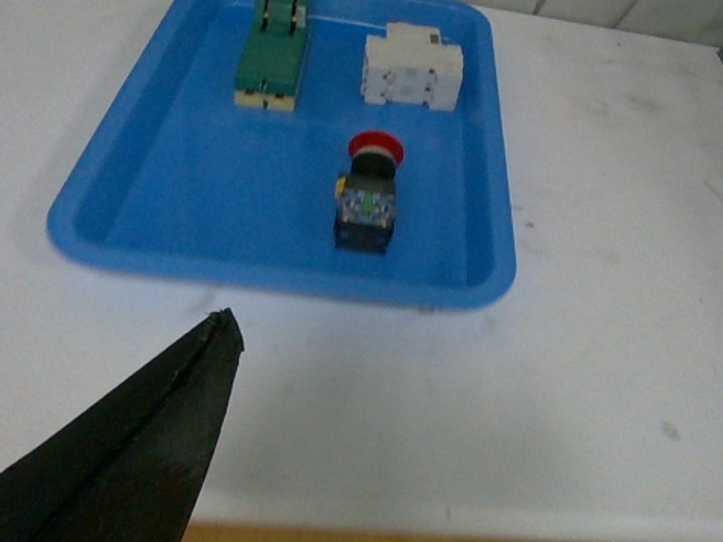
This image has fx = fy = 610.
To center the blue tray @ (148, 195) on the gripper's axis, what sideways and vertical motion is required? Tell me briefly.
Shift 180 millimeters to the left and 125 millimeters down.
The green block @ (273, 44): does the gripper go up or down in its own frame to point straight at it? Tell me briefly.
Go down.
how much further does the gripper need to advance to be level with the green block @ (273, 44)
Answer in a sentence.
In the pointing direction, the distance still to close between the jaws and the green block @ (273, 44) is 375 millimeters.
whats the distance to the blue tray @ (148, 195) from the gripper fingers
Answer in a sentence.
The separation between the fingertips and the blue tray @ (148, 195) measures 334 millimeters.
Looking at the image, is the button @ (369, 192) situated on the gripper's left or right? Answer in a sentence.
To bring the tool in line with the button @ (369, 192), nudge it left.
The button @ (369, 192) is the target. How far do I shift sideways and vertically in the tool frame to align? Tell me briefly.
It's 40 millimeters to the left and 119 millimeters down.
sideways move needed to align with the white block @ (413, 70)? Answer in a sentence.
To line the gripper up with the white block @ (413, 70), it needs to move 14 millimeters to the left.
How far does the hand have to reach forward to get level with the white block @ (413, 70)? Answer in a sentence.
Projected onto the approach axis, the distance from the fingertips to the white block @ (413, 70) comes to 368 millimeters.
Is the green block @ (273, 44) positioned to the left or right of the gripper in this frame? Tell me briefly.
The green block @ (273, 44) is positioned to the gripper's left.
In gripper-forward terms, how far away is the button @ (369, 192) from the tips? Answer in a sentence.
The gripper's remaining advance to be level with the button @ (369, 192) is 245 millimeters.
